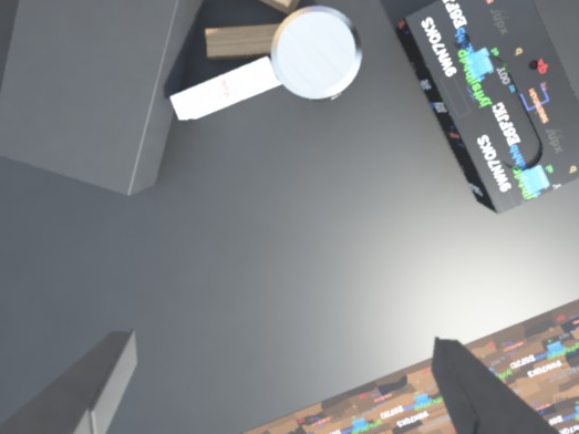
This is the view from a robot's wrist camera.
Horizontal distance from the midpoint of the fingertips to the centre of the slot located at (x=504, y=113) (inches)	6
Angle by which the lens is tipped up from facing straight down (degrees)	13
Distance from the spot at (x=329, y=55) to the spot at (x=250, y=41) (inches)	5
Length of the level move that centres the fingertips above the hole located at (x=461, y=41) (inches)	6
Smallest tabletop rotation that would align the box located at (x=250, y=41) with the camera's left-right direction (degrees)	3
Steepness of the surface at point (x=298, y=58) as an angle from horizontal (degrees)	0
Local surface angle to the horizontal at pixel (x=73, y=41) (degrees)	0
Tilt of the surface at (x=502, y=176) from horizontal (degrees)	0
